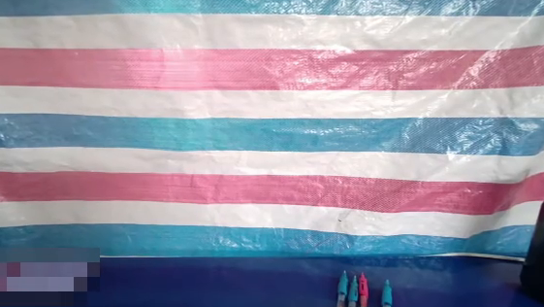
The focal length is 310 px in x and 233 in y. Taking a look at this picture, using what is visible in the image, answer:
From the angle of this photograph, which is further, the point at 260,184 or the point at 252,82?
the point at 260,184

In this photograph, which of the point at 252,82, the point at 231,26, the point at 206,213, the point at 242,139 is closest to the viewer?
the point at 231,26

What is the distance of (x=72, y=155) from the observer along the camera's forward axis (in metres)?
0.529

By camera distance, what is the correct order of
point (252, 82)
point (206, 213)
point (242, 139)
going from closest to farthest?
point (252, 82) < point (242, 139) < point (206, 213)

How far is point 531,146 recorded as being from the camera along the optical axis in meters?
0.475

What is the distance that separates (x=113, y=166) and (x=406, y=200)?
0.501m

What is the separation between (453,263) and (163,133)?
572 mm

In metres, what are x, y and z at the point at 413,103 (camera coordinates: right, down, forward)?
(0.222, -0.104, 0.490)

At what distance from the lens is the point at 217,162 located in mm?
527

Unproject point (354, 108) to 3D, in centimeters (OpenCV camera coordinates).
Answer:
(12.9, -9.3, 48.4)

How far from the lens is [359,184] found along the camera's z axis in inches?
21.12

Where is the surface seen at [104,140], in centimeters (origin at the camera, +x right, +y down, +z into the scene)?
(-28.4, -2.9, 51.8)

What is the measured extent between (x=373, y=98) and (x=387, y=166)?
0.501 ft

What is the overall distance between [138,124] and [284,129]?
0.237 meters

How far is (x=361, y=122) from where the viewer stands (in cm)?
49.7

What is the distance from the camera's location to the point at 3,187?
543mm

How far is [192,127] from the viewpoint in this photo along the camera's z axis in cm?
48.7

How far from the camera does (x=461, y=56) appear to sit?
1.525ft

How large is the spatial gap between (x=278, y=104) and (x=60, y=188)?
452 mm

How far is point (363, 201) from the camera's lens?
53.8 centimetres

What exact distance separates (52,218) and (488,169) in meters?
0.749

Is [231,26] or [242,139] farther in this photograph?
[242,139]

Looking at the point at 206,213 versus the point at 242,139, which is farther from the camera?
the point at 206,213
